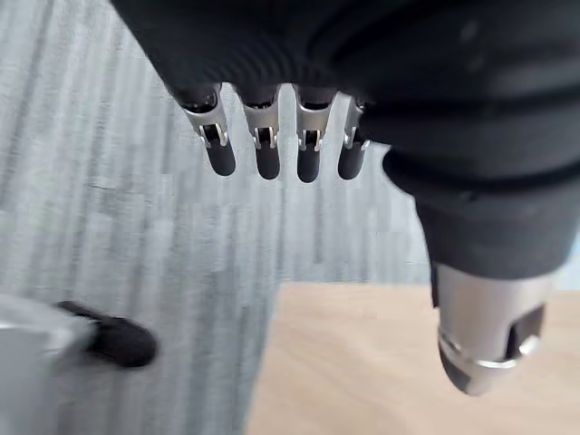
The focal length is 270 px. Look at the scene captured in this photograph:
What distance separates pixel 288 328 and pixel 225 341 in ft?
0.52

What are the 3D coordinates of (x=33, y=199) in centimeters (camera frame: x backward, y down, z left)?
(-46.4, -4.3, 44.9)

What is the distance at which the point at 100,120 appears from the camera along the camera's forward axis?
0.53 m

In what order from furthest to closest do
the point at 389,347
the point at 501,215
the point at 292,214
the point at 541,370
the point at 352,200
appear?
the point at 352,200, the point at 292,214, the point at 389,347, the point at 541,370, the point at 501,215

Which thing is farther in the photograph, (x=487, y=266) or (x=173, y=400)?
(x=173, y=400)

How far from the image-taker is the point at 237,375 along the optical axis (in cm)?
59.7

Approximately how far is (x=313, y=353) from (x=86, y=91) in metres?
0.64

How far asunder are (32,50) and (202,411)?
0.75m

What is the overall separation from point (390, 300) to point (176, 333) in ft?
1.39

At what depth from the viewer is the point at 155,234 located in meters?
0.55

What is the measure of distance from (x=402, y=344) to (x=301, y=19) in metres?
0.35

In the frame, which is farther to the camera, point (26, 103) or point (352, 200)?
point (352, 200)

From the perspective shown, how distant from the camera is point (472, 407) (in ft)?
0.81

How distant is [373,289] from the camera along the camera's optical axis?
390 mm

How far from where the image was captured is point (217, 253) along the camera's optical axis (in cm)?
61.2

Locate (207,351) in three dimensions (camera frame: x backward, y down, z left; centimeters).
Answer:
(-57.0, 26.1, 19.1)

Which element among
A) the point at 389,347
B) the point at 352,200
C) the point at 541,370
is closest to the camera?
the point at 541,370

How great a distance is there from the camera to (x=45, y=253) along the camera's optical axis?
46.1 cm

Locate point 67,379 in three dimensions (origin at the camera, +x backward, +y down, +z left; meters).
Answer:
(-0.449, 0.253, 0.381)

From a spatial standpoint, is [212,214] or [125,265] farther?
[212,214]

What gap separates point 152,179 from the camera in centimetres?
56.7

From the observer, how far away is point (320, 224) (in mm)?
782

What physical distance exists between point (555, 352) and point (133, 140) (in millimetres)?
692
